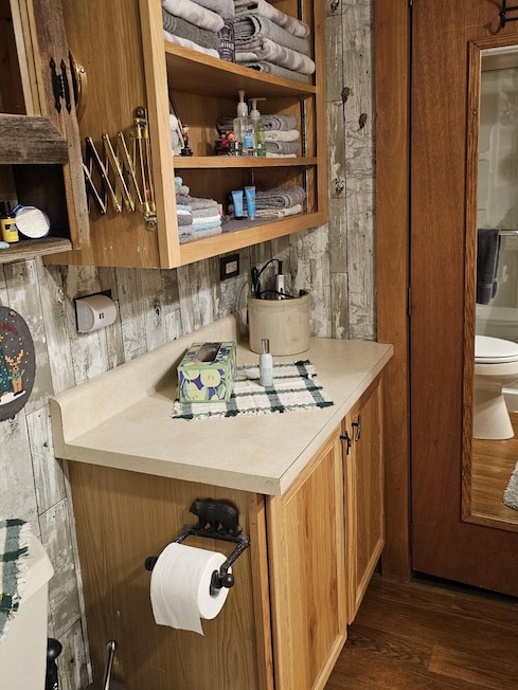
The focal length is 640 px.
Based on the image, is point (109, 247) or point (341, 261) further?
point (341, 261)

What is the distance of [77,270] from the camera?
156 cm

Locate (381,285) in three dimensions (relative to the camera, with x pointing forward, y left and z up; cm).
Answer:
(216, -42, 20)

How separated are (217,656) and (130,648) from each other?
0.86 feet

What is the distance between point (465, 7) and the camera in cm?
185

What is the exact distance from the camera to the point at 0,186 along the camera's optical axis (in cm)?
129

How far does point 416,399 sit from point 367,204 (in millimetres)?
688

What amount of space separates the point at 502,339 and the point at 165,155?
1.26m

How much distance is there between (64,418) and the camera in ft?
4.97

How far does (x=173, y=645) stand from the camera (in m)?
1.57

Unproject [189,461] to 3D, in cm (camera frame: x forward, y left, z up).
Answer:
(141, 15, -25)

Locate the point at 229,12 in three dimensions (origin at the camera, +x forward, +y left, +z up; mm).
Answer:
(1571, 74, 831)

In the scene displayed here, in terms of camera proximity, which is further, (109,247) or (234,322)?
(234,322)

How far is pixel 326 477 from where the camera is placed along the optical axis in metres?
1.68

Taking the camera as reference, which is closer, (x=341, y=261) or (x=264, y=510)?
(x=264, y=510)

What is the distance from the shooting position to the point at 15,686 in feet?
4.02

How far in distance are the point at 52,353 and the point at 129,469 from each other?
12.7 inches

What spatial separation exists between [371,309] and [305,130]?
0.65 meters

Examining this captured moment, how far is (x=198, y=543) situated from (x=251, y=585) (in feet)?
0.50

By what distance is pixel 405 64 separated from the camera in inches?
77.3

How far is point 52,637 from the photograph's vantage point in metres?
1.59
